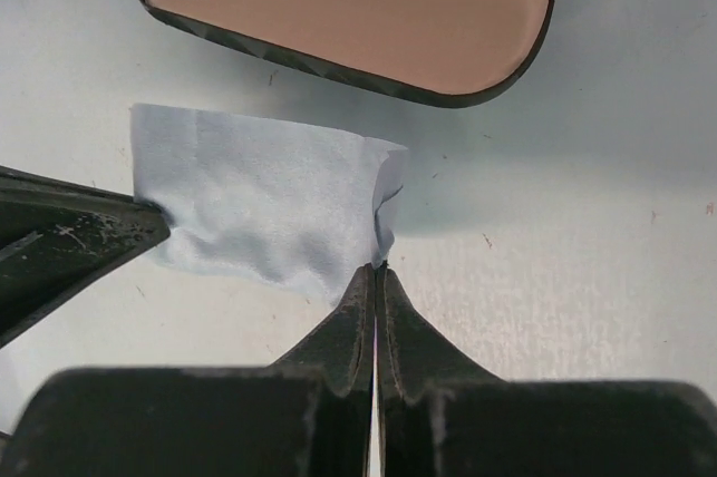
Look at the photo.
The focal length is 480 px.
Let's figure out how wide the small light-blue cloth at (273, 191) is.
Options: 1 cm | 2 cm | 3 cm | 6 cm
6 cm
